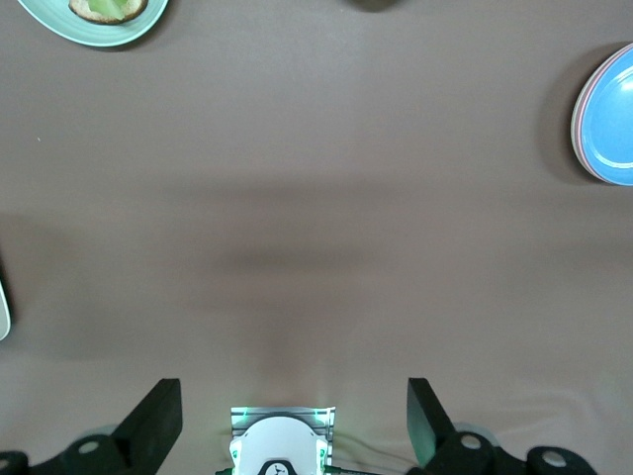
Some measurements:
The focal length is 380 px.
Input: Compare the depth of the spot at pixel (483, 53) and the spot at pixel (444, 310). Which is farther?
Output: Looks like the spot at pixel (444, 310).
Input: Which one is closer to the lens, the spot at pixel (225, 98) or the spot at pixel (299, 331), in this image?
Output: Should be the spot at pixel (225, 98).
Input: I'd like the distance from the camera to the spot at pixel (102, 178). Answer in cm.
Output: Depth: 54.6cm.
Input: How much distance separates the camera from the spot at pixel (587, 426) (cm)?
Output: Close to 78.0cm.
Input: How far off is the spot at pixel (337, 337) from whoever took this picture (cm)?
Output: About 66.5cm from the camera.
Input: what's the real distance the spot at pixel (299, 331) to the spot at pixel (483, 53)
Answer in cm.
Output: They're about 50.2cm apart.
